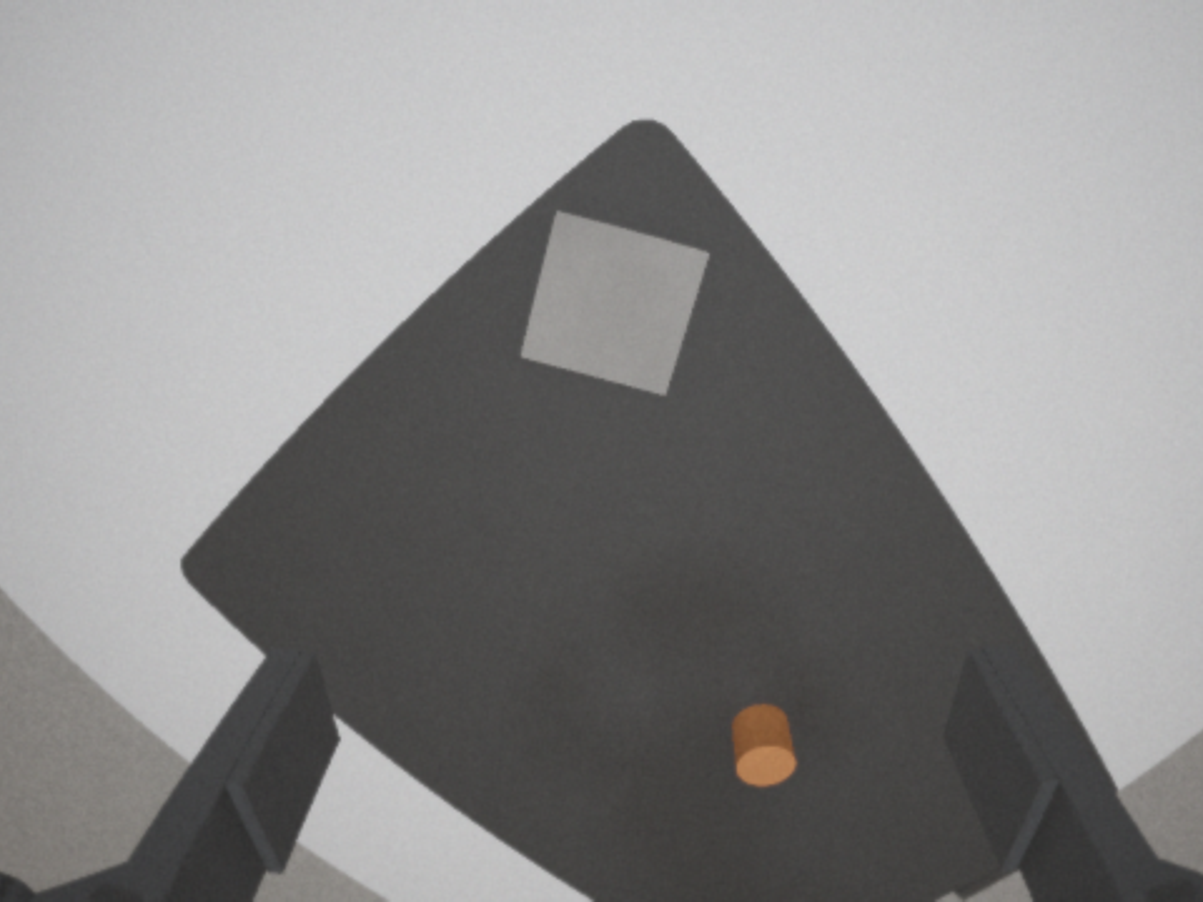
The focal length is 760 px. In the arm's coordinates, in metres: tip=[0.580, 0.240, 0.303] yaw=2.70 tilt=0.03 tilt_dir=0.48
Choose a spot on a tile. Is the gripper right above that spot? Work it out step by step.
Tile: at (612, 301)
Spot straight below the gripper: (651, 295)
Gap right in the picture ≈ -0.018 m
Gap up in the picture ≈ -0.003 m
Picture right, in the arm's axes = (cos(yaw), sin(yaw)) = (cos(2.70), sin(2.70)) = (-0.904, 0.427)
Picture up, in the arm's axes = (-sin(yaw), cos(yaw)) = (-0.427, -0.904)
Move = gap right * picture right + gap up * picture up = -0.018 * (-0.904, 0.427) + (-0.003) * (-0.427, -0.904) = (0.018, -0.005) m
Goal = tip + move = (0.580, 0.240) + (0.018, -0.005) = (0.598, 0.235) m
Length of the move = sqrt(0.018^2 + (-0.005)^2) = 0.019 m
Lined up (within 0.02 m)? 0.019 < 0.02, so yes
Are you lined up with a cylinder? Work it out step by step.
Cylinder: at (763, 745)
Spot straight below the gripper: (651, 295)
Gap right in the picture ≈ 0.065 m
Gap up in the picture ≈ -0.256 m
Picture right, in the arm's axes = (cos(yaw), sin(yaw)) = (cos(2.70), sin(2.70)) = (-0.904, 0.427)
Picture up, in the arm's axes = (-sin(yaw), cos(yaw)) = (-0.427, -0.904)
Move = gap right * picture right + gap up * picture up = 0.065 * (-0.904, 0.427) + (-0.256) * (-0.427, -0.904) = (0.051, 0.259) m
Goal = tip + move = (0.580, 0.240) + (0.051, 0.259) = (0.631, 0.499) m
Length of the move = sqrt(0.051^2 + 0.259^2) = 0.264 m
Lined up (within 0.02 m)? 0.264 >= 0.02, so no
